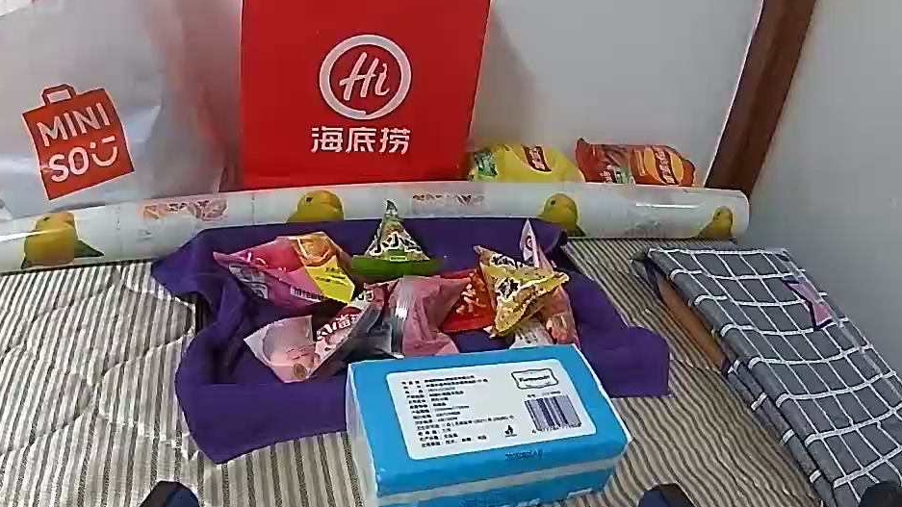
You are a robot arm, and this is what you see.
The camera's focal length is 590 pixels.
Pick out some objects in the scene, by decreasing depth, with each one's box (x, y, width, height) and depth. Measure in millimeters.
1. colorful snack bag: [575, 139, 120, 48], 705 mm
2. colorful snack bag: [466, 143, 117, 39], 649 mm
3. colorful snack bag: [439, 266, 56, 68], 471 mm
4. colorful snack bag: [520, 220, 59, 125], 465 mm
5. colorful snack bag: [349, 200, 94, 83], 445 mm
6. red paper bag: [22, 85, 112, 116], 445 mm
7. yellow chip bag: [477, 246, 92, 90], 430 mm
8. colorful snack bag: [213, 232, 142, 81], 429 mm
9. colorful snack bag: [370, 276, 95, 81], 410 mm
10. colorful snack bag: [245, 287, 140, 96], 402 mm
11. purple cloth: [153, 218, 515, 244], 348 mm

